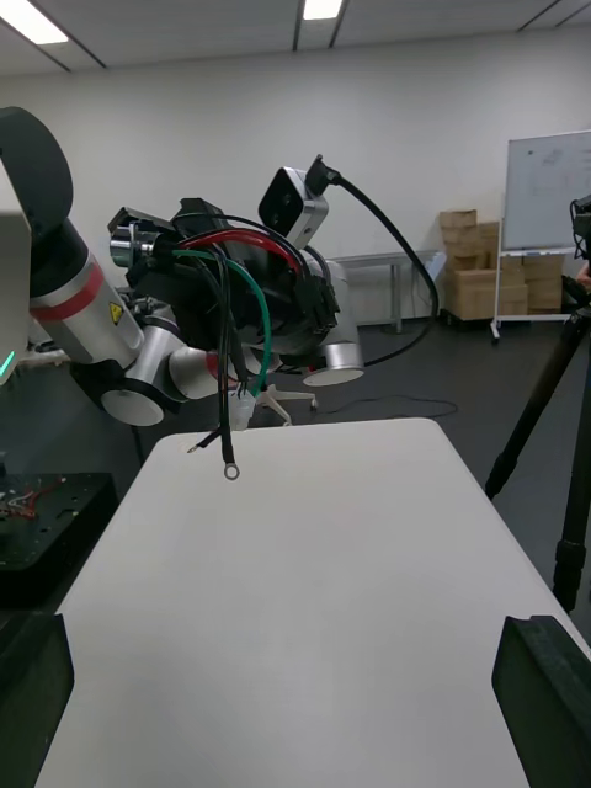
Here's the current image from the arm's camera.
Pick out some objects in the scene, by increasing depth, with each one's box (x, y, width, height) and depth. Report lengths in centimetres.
black metal platform: [0, 474, 117, 137]; 198.4 cm
whiteboard: [502, 131, 89, 120]; 424.4 cm
cardboard box: [523, 255, 42, 28]; 466.6 cm
cardboard box: [528, 279, 35, 35]; 474.6 cm
cardboard box: [499, 284, 29, 31]; 476.0 cm
cardboard box: [478, 222, 22, 18]; 484.4 cm
cardboard box: [444, 270, 51, 50]; 485.3 cm
cardboard box: [440, 211, 38, 19]; 487.5 cm
cardboard box: [441, 225, 40, 21]; 487.8 cm
cardboard box: [447, 252, 41, 19]; 496.9 cm
cardboard box: [446, 239, 35, 18]; 497.2 cm

